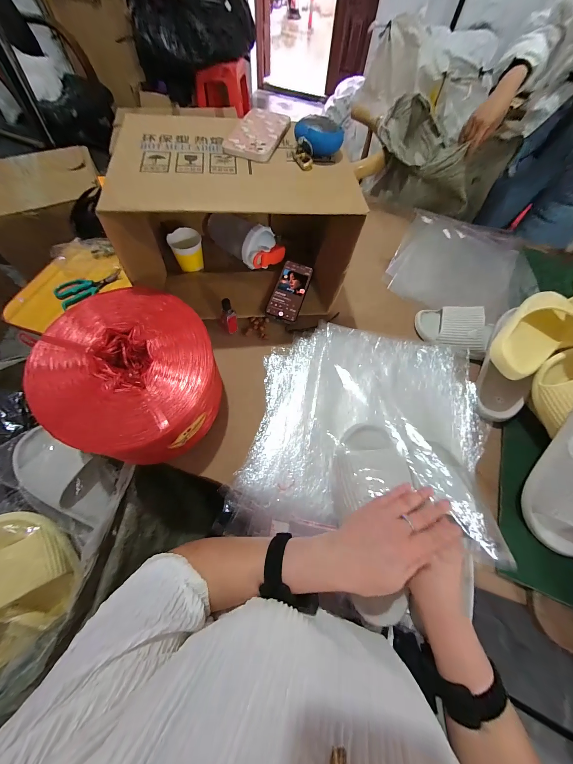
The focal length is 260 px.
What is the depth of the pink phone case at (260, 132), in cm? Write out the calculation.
Opposite edges: (223, 151), (289, 117)
Actual span parallel to the image plane ≈ 13.3 cm
Span in the image = sqrt((289 - 223)^2 + (151 - 117)^2) = 74 px
Depth = focal length * actual span / span in the image = 260 * 13.3 / 74 = 46.7 cm
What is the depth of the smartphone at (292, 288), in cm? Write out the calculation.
Opposite edges: (299, 263), (277, 319)
Actual span parallel to the image plane ≈ 14.1 cm
Span in the image = sqrt((299 - 277)^2 + (319 - 263)^2) = 60 px
Depth = focal length * actual span / span in the image = 260 * 14.1 / 60 = 61.1 cm
